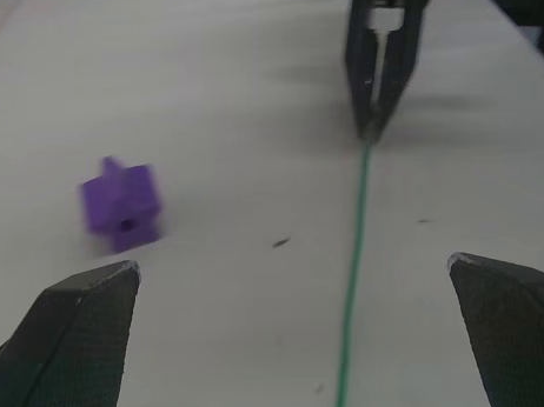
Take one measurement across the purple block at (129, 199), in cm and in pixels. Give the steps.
Actual size ~ 3.6 cm
Edge pixels: (85, 211), (157, 193)
Size in the image = sqrt((157 - 85)**2 + (211 - 193)**2) = 74 px
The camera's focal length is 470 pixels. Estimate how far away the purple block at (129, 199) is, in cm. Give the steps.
Depth = focal length * actual size / size in the image = 470 * 3.6 / 74 = 22.9 cm
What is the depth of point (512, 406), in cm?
7.8
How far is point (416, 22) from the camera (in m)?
0.21
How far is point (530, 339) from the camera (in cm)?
7.3
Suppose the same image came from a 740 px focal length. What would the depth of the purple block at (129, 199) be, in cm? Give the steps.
Depth = focal length * actual size / size in the image = 740 * 3.6 / 74 = 36.0 cm
